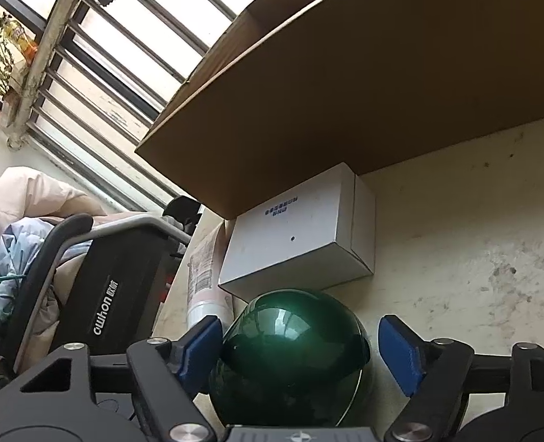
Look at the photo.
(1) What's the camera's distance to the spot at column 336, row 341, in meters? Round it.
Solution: Roughly 0.12 meters.
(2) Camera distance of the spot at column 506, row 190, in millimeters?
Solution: Roughly 160 millimeters.
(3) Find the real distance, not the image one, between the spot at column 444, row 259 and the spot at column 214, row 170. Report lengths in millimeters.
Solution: Roughly 192 millimeters.
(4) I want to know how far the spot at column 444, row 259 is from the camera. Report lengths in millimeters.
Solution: Roughly 168 millimeters.
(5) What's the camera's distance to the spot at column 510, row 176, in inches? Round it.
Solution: Roughly 6 inches.
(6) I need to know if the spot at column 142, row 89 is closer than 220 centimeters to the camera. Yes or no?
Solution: Yes.
